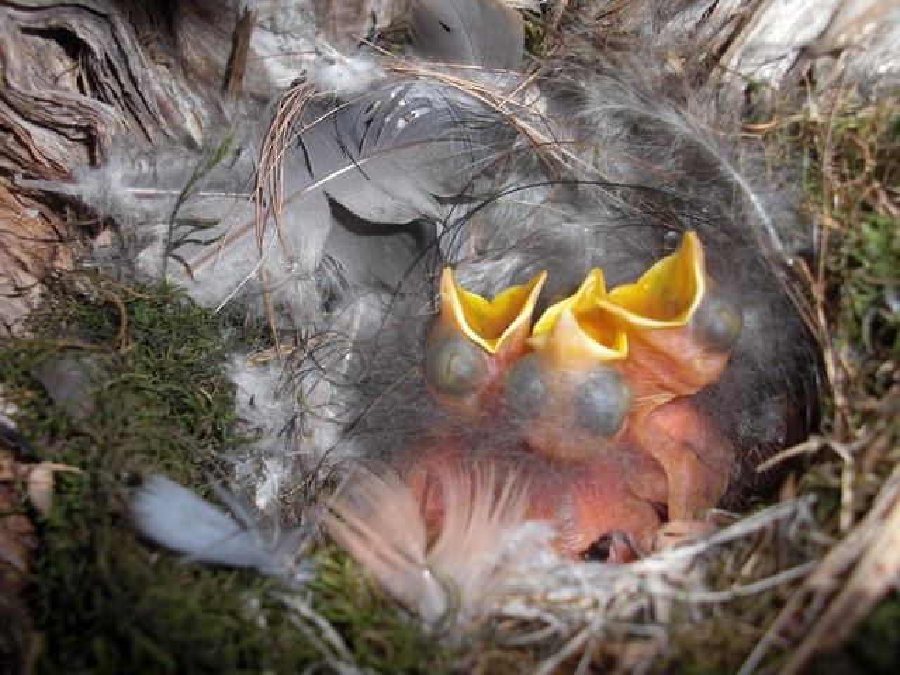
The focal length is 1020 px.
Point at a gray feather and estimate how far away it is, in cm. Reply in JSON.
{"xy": [210, 529], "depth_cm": 15.7}
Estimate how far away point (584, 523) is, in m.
0.180
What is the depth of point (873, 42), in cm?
18.3
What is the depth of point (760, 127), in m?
0.184
